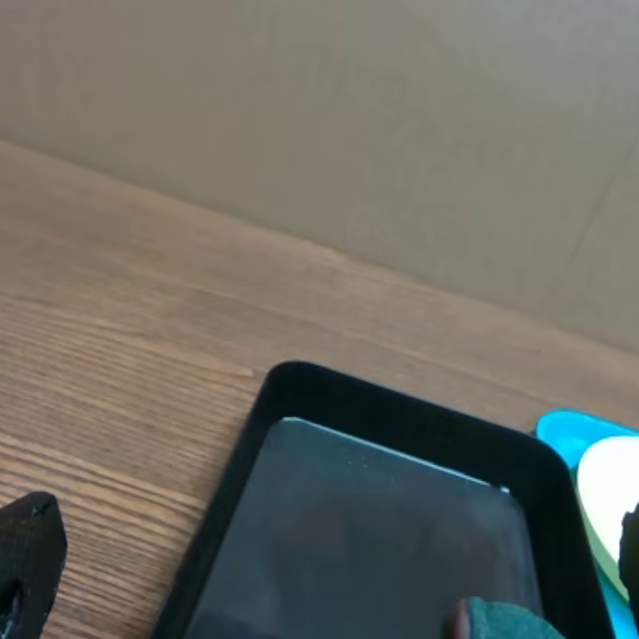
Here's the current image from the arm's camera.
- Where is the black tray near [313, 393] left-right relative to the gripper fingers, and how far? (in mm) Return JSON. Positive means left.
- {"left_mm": 19}
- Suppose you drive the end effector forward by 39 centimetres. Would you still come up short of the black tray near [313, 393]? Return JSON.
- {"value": false}
